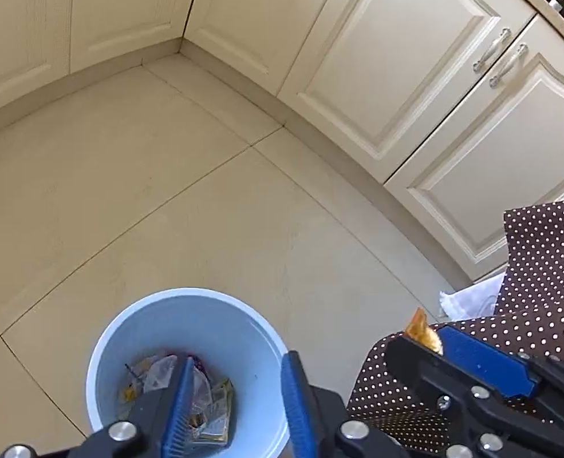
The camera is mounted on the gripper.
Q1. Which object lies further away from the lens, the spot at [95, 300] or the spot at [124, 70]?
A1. The spot at [124, 70].

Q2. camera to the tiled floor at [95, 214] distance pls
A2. 67.3cm.

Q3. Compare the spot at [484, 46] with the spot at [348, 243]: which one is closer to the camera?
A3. The spot at [484, 46].

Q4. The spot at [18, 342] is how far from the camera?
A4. 47.3cm.

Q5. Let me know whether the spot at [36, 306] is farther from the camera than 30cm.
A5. Yes.

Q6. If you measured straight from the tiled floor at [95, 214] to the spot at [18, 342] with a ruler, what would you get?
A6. 31.3cm.

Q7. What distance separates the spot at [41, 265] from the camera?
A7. 56.6cm.

